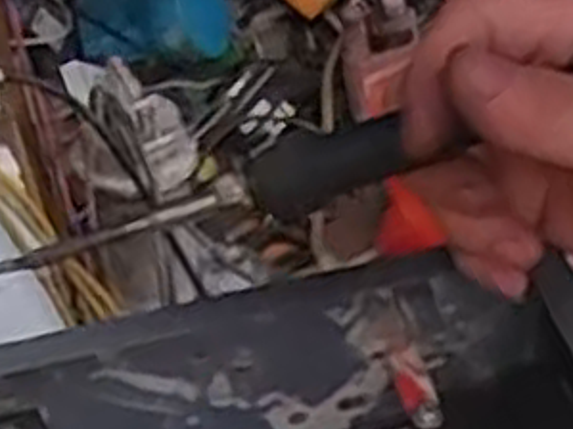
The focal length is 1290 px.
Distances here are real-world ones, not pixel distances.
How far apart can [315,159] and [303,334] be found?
4.18 inches

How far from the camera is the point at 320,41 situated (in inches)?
86.32

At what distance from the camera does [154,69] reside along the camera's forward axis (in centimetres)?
191.2

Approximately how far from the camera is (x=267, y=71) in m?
1.993

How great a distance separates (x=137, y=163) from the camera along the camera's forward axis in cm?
153.1

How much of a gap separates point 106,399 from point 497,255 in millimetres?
148

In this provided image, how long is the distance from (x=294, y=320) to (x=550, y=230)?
0.092m

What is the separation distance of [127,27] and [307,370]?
1529 millimetres

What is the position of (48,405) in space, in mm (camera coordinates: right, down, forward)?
(-78, 62, 436)

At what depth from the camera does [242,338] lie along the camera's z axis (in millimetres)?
431

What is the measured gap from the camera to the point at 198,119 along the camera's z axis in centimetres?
193.8

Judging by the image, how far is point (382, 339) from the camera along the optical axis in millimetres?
448

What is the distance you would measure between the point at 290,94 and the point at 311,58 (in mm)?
148

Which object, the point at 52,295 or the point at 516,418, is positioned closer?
the point at 516,418

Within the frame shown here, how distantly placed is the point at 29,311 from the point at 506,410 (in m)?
0.368

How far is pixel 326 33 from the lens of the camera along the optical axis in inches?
86.62

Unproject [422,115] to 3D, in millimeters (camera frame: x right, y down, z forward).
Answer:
(35, -25, 329)

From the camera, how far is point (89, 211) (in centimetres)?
149.9

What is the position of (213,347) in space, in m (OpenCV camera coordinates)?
(-0.024, 0.044, 0.432)
